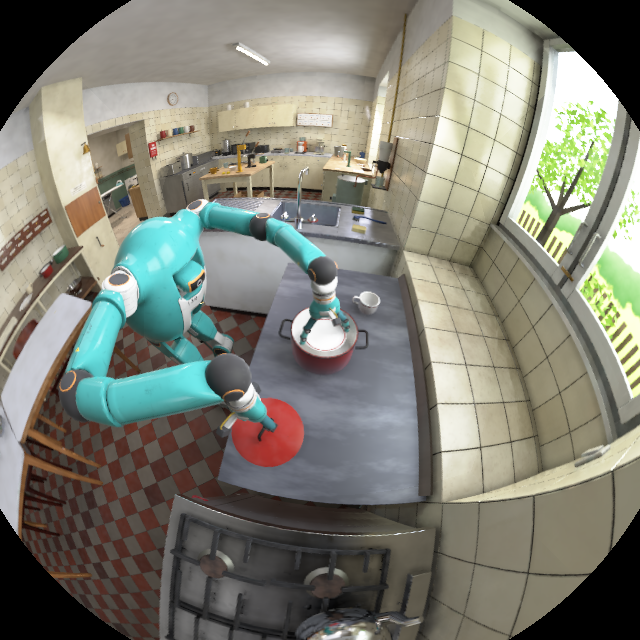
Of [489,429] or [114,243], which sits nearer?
[489,429]

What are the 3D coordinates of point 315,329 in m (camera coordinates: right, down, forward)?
(-0.015, 0.031, 0.733)

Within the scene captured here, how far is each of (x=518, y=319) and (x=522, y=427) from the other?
47.2cm

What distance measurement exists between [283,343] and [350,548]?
67.9cm

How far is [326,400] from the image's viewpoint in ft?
2.18

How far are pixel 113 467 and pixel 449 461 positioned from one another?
2021 millimetres

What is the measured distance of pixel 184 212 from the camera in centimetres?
65.2

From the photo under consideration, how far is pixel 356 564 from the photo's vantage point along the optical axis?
0.940 feet

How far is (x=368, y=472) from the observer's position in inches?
20.45

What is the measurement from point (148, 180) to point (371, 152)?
13.511ft

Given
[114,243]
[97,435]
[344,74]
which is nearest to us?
[97,435]

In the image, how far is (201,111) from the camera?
9.669 feet

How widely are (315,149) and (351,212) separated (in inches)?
136.98

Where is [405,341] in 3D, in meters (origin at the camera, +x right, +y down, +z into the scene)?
(0.337, 0.085, 0.837)

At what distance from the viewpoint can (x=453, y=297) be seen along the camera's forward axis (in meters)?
0.92

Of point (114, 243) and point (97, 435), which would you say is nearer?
point (97, 435)

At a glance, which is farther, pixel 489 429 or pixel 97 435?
pixel 97 435

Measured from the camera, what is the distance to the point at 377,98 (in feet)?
7.74

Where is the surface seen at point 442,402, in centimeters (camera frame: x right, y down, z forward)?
(37.7, 25.4, 58.5)

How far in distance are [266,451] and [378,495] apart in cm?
33.9

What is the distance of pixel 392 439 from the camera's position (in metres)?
0.59

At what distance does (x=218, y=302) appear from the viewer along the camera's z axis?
5.894 feet

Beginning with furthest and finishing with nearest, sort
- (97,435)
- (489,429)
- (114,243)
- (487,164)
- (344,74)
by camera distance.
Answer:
(344,74)
(114,243)
(97,435)
(487,164)
(489,429)
